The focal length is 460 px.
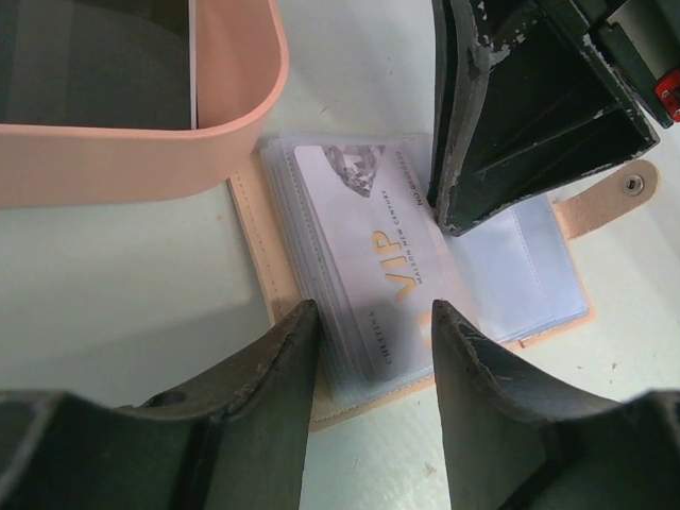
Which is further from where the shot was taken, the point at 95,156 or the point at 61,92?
the point at 61,92

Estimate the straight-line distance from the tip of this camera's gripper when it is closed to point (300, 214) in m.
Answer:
0.042

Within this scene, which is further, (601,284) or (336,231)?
(601,284)

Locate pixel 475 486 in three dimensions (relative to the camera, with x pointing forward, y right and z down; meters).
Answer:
(0.077, 0.024, 0.040)

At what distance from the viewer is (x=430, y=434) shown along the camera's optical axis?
0.533 ft

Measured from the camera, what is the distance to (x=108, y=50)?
0.153 m

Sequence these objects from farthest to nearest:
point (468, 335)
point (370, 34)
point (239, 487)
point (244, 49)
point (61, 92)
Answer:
point (370, 34) → point (244, 49) → point (61, 92) → point (468, 335) → point (239, 487)

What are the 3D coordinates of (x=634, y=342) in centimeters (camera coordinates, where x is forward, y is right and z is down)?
(22.4, 15.4, 4.6)

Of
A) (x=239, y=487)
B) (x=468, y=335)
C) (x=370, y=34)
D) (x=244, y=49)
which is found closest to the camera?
(x=239, y=487)

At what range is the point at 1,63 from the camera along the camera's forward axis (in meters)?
0.138

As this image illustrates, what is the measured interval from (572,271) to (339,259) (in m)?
0.125

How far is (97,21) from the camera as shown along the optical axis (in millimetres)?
154

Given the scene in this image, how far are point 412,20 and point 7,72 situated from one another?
188 millimetres

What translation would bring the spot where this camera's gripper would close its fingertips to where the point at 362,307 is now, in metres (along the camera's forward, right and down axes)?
(0.004, -0.004, -0.001)

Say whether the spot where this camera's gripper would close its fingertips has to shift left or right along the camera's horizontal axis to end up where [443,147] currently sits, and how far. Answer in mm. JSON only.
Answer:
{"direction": "right", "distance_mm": 28}

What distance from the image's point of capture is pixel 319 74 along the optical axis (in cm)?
20.4

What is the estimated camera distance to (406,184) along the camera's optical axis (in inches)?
7.18

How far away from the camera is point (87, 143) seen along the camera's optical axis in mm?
112

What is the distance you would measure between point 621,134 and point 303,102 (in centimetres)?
12.2

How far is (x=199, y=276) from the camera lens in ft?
0.497

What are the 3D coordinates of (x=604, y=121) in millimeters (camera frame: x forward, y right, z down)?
(139, 85, -43)

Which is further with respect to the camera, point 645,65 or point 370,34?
point 370,34

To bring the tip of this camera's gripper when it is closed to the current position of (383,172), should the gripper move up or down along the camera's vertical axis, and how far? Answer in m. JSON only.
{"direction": "up", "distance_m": 0.051}

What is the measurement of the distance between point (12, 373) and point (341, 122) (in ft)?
0.471

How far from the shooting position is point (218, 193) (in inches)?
6.48

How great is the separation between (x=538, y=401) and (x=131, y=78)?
0.151 metres

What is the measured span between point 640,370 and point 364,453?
0.159m
